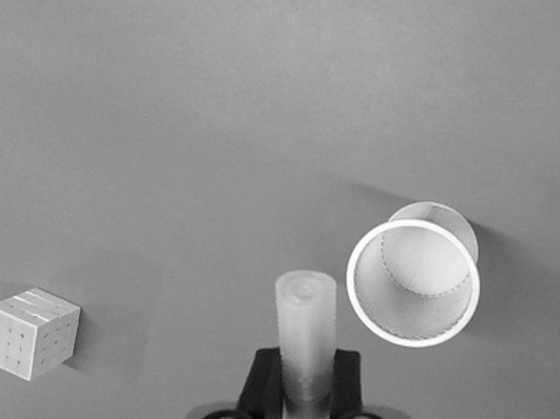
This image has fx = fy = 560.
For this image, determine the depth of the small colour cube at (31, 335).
55.5 cm
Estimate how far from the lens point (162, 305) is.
56.7 cm
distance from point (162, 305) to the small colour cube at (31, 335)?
12.3 cm
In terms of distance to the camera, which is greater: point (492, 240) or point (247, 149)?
Point (247, 149)
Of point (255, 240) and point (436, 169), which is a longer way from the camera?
Point (255, 240)
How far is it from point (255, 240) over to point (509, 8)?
28.9 cm
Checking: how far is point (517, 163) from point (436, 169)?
6.4 cm
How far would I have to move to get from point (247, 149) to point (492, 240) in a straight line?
22.5 cm
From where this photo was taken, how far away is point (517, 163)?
41.8 cm
